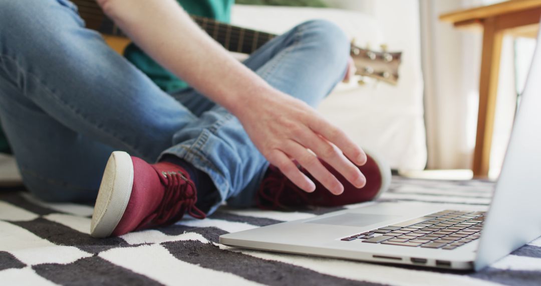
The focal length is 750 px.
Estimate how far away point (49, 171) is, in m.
1.207
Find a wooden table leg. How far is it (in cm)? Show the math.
Position in the image: (487, 95)
Edge pixels: (480, 176), (493, 18)
Apparent size = √((493 - 480)² + (176 - 18)²) = 159 px
Actual size ≈ 43.8 cm
Distance from the camera = focal length · actual size / apparent size = 750 · 43.8 / 159 = 206.6 cm
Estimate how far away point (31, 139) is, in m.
1.177
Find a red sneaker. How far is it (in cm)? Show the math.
Position in the image: (322, 196)
Edge pixels: (256, 195), (390, 179)
Apparent size = √((390 - 256)² + (195 - 179)²) = 135 px
Actual size ≈ 20.4 cm
Distance from the camera = focal length · actual size / apparent size = 750 · 20.4 / 135 = 113.3 cm
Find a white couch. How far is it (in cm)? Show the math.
Position in the image: (367, 102)
Edge pixels: (241, 5), (425, 164)
Apparent size = √((425 - 241)² + (164 - 5)²) = 243 px
Actual size ≈ 70.8 cm
Distance from the camera = focal length · actual size / apparent size = 750 · 70.8 / 243 = 218.5 cm
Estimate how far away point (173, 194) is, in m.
0.944
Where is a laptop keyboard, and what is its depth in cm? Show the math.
Position in the image: (430, 231)
Edge pixels: (342, 240), (481, 225)
Apparent size = √((481 - 342)² + (240 - 225)²) = 140 px
Actual size ≈ 15.0 cm
Distance from the camera = focal length · actual size / apparent size = 750 · 15.0 / 140 = 80.4 cm
